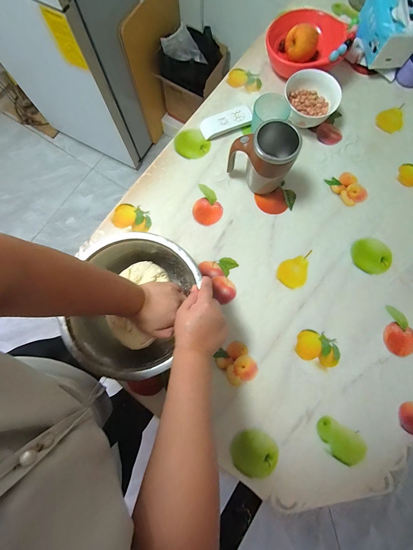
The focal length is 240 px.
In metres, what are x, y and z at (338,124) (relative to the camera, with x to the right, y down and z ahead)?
(0.341, -0.390, 0.617)

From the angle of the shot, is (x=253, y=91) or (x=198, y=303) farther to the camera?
(x=253, y=91)

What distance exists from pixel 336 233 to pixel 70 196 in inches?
56.50

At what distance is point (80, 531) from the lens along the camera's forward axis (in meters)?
0.17

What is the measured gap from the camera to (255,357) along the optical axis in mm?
497

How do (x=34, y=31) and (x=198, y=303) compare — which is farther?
(x=34, y=31)

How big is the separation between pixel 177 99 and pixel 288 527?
231.7 centimetres

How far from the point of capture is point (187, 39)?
1.08 meters

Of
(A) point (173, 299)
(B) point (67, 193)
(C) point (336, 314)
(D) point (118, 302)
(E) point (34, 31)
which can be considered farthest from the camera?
(B) point (67, 193)

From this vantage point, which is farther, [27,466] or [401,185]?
[401,185]

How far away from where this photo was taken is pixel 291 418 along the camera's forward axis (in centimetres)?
47.4

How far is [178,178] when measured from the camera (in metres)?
0.58

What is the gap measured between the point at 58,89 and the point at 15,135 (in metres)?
0.44

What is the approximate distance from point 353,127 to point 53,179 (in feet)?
5.12

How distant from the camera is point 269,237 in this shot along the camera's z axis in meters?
0.55

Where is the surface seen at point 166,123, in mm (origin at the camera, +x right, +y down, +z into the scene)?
(-251, -949, 1497)

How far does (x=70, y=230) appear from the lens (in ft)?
4.58

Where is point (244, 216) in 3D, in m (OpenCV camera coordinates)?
(0.089, -0.139, 0.563)

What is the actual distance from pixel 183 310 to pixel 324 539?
5.095 feet

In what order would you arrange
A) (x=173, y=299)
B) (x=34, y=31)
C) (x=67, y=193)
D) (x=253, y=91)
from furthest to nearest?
(x=67, y=193)
(x=34, y=31)
(x=253, y=91)
(x=173, y=299)

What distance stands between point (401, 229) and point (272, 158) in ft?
1.18

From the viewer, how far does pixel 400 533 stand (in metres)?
1.13

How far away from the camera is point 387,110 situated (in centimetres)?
61.7
